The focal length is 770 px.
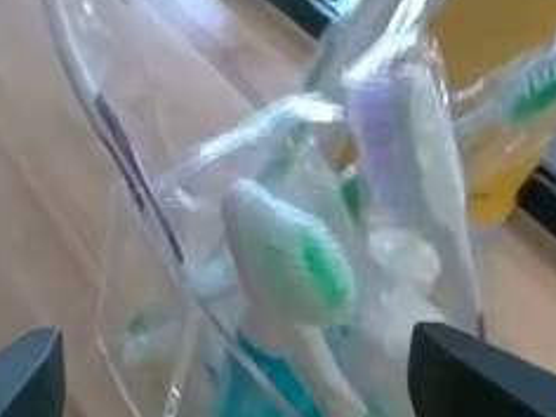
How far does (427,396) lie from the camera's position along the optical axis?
0.103 metres

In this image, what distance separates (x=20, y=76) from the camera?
413mm

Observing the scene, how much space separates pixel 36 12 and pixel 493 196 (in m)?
0.300

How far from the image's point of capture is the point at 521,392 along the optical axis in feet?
0.277

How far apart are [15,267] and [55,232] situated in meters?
0.028

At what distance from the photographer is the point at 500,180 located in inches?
14.48

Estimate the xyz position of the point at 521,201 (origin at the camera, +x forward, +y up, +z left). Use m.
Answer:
(0.430, 0.004, -0.129)

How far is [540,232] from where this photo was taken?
16.50 inches

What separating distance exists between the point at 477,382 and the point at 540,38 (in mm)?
258

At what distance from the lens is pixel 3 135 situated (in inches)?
14.52

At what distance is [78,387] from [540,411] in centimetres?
21.5

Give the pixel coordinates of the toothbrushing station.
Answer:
(316,307)

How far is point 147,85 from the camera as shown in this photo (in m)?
0.438

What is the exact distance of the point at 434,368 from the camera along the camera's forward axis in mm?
101

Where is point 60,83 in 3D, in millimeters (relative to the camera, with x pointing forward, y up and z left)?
(419, 71, 124)
